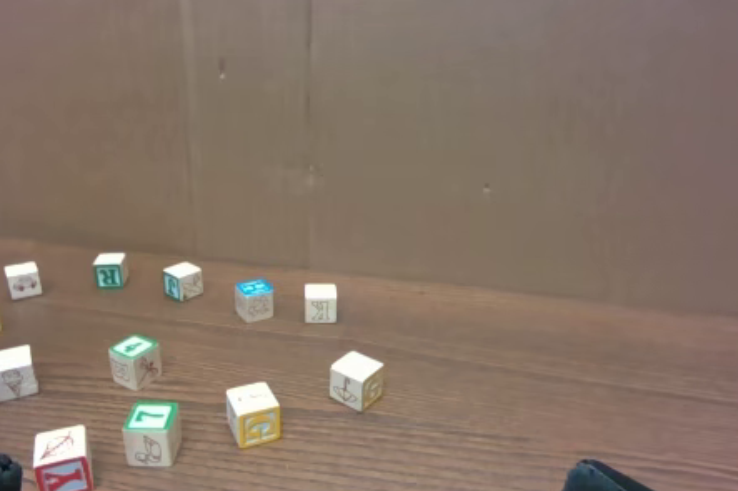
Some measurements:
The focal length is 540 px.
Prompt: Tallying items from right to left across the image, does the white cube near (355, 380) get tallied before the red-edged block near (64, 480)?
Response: yes

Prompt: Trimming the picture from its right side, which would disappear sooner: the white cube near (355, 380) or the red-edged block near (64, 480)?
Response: the white cube

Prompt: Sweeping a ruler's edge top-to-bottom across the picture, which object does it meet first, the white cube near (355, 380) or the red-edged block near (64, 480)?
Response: the white cube

